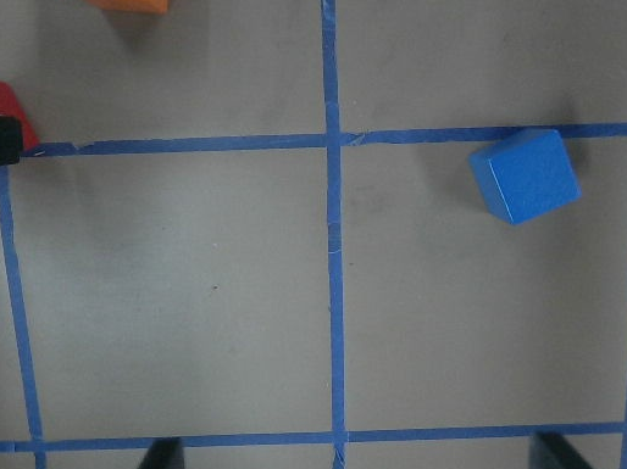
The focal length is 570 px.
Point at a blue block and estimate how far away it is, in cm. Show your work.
Position in the image: (523, 173)
Edges: (509, 137), (540, 214)
Size in pixels = √((540 - 509)² + (214 - 137)²) = 83 px
Real size ≈ 5.8 cm
Depth = focal length · real size / size in pixels = 570 · 5.8 / 83 = 39.8 cm
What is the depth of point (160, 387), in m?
0.45
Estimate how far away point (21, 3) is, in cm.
39.7
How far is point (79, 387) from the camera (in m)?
0.45
